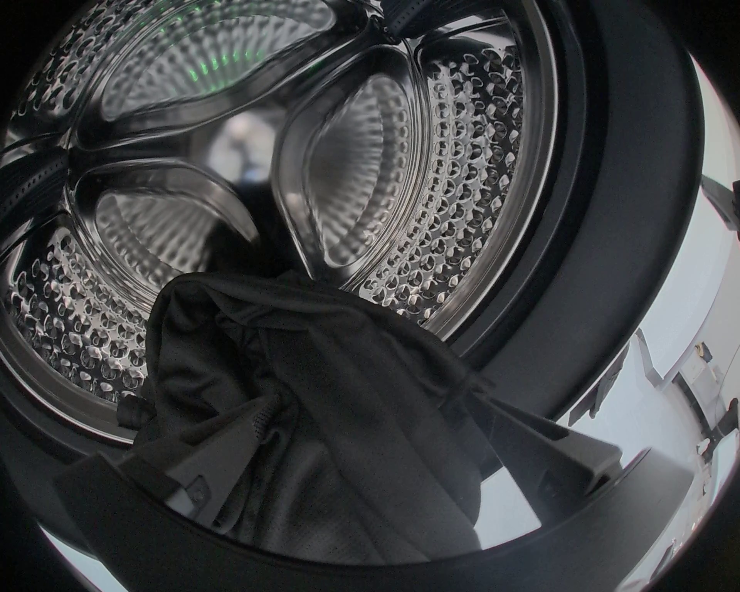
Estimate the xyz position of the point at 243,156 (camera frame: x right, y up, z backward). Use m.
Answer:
(-0.131, 0.144, -0.159)

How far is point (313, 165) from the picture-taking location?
212mm

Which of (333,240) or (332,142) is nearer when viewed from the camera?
(332,142)

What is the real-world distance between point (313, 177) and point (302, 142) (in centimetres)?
4.6

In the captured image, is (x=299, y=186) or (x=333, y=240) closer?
(x=299, y=186)

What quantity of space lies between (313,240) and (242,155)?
13.9cm

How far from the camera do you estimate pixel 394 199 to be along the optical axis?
0.30 meters

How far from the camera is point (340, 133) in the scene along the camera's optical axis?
0.692 feet

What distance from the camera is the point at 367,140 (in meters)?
0.24

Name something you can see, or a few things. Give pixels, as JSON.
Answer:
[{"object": "dark rubber seal", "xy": [618, 230]}, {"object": "steel drum", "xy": [462, 193]}]

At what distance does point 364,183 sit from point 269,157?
14.9 cm

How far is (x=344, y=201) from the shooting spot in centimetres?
27.9

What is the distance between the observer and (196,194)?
0.16 metres

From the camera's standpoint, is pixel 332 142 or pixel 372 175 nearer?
pixel 332 142

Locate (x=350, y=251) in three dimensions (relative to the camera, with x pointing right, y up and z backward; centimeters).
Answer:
(-3.3, 7.3, -32.4)

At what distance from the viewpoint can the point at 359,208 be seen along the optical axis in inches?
11.80

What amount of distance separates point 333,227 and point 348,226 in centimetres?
2.8

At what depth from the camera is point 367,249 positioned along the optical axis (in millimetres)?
334
